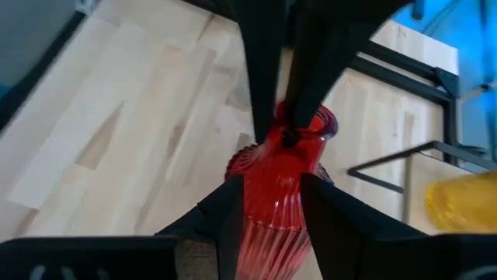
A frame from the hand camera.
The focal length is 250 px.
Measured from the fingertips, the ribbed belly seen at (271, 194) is 6 mm away.
